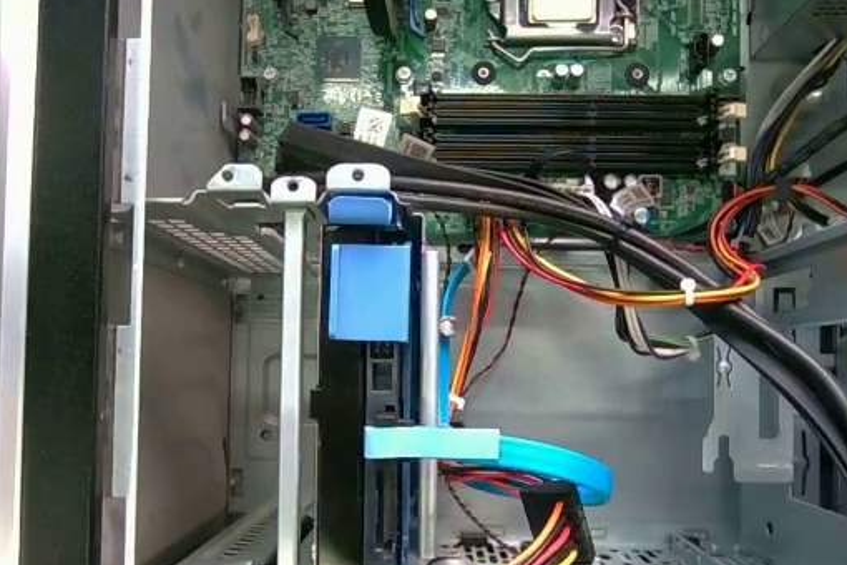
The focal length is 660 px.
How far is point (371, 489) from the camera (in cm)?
18.1
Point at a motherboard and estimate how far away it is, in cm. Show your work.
Position in the image: (455, 54)
Edges: (241, 90), (739, 90)
Apparent size = 739 - 241 = 498 px
Actual size ≈ 24.2 cm
Distance from the camera = focal length × actual size / apparent size = 660 × 24.2 / 498 = 32.1 cm
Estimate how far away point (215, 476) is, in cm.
30.0
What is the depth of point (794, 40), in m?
0.31
